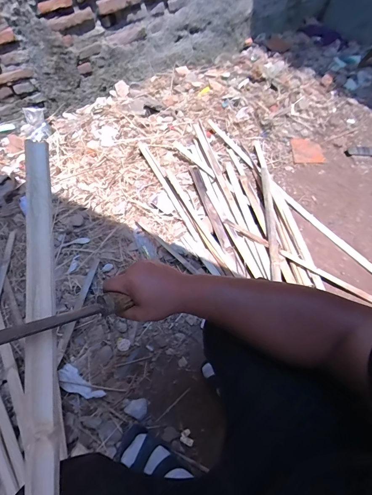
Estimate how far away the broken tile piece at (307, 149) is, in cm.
127.9
